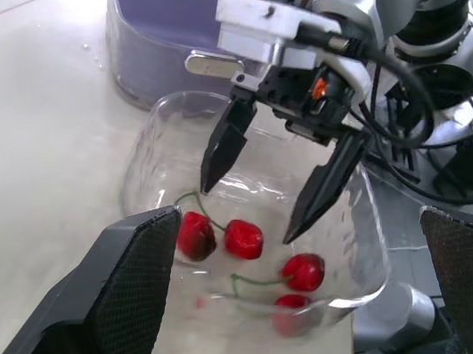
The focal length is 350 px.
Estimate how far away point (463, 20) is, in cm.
28.1
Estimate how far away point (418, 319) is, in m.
0.448
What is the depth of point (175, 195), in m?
0.267
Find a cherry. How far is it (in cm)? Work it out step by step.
Pixel: (195, 237)
Edges: (189, 259), (205, 217)
Size in the image = sqrt((205 - 189)^2 + (259 - 217)^2) = 45 px
True size: about 3.0 cm
Depth = focal length * true size / size in the image = 350 * 3.0 / 45 = 23.3 cm
